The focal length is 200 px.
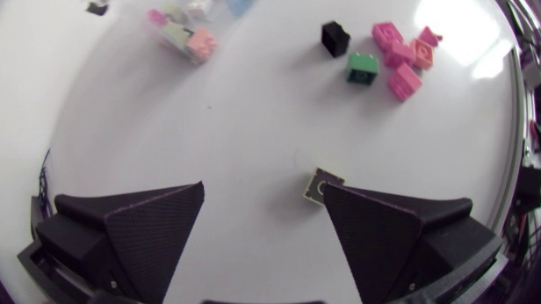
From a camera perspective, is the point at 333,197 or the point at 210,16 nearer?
the point at 333,197

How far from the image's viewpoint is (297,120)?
0.694 ft

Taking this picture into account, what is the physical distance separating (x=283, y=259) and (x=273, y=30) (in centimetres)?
28.2

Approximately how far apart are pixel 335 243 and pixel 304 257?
0.04 m

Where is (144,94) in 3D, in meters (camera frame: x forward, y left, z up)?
(0.254, 0.195, 0.086)

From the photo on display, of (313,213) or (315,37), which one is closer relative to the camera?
(313,213)

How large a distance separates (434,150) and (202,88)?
0.30m

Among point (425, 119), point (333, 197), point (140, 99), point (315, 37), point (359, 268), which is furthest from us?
point (140, 99)

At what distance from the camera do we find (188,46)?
20.2 centimetres

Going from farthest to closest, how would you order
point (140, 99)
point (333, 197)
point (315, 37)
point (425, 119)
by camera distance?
1. point (140, 99)
2. point (315, 37)
3. point (425, 119)
4. point (333, 197)

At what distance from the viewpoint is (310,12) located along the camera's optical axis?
0.740 feet

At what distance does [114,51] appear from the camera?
0.964 ft

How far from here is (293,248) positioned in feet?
0.64

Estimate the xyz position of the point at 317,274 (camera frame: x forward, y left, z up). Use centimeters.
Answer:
(18.7, -5.3, -13.7)

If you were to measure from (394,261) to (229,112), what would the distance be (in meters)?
0.21

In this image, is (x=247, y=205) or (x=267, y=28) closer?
(x=247, y=205)

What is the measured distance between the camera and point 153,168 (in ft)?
0.77

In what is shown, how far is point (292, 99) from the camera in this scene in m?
0.21

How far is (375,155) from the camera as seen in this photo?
193mm

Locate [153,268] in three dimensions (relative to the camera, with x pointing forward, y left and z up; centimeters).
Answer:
(5.5, 4.2, -4.4)

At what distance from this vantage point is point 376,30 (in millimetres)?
189

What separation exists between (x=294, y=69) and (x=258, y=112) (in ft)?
0.22

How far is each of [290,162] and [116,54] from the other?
1.360ft
